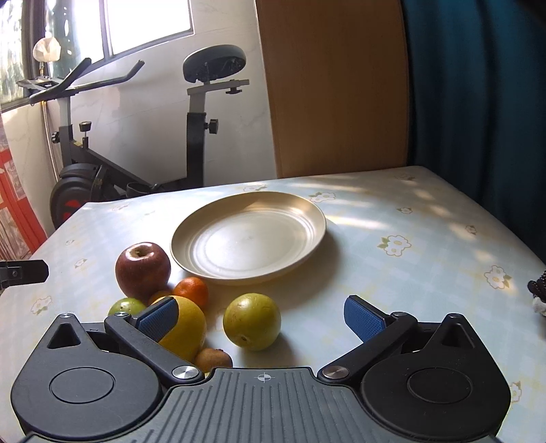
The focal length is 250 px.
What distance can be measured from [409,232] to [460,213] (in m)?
0.122

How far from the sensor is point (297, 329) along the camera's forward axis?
0.201 metres

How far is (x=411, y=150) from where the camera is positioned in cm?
49.3

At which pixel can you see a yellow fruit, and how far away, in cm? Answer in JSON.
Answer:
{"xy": [187, 327], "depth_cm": 15.8}

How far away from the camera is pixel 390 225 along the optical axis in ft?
0.993

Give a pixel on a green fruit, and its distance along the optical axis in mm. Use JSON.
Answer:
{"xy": [251, 321], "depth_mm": 171}

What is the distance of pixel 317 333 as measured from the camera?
0.193 m

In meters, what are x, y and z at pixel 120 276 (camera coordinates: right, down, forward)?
(-0.143, 0.038, 0.217)

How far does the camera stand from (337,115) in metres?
0.452

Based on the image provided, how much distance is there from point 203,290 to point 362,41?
51.7 cm

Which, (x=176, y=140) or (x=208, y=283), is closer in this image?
(x=208, y=283)

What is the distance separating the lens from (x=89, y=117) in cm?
94.1

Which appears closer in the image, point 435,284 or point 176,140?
point 435,284

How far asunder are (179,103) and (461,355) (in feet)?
3.909

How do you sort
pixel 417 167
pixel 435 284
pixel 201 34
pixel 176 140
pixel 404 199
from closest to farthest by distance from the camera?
1. pixel 435 284
2. pixel 404 199
3. pixel 417 167
4. pixel 201 34
5. pixel 176 140

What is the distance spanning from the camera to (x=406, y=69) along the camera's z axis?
37.9 cm

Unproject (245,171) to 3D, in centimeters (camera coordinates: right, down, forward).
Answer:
(-9.4, -31.3, 114.6)

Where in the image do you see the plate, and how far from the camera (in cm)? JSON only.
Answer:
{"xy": [307, 208], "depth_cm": 32.1}

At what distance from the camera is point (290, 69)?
400 millimetres

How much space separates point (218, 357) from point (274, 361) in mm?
45
